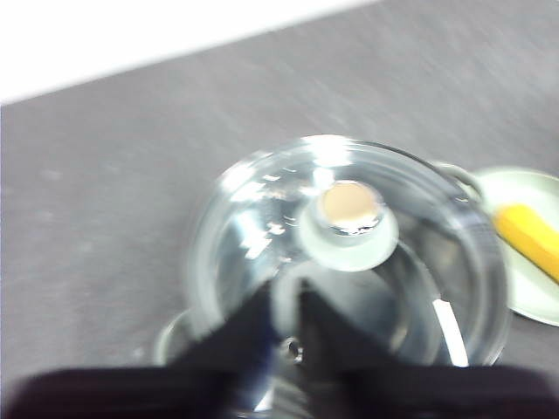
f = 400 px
Operator: What's the distance to point (44,36) from the camera position?
Robot: 59.3 cm
Operator: depth from camera for point (349,325)
Robot: 9.5 cm
Operator: Give the 3D distance separating point (307,22) and point (44,36).
Robot: 45.2 cm
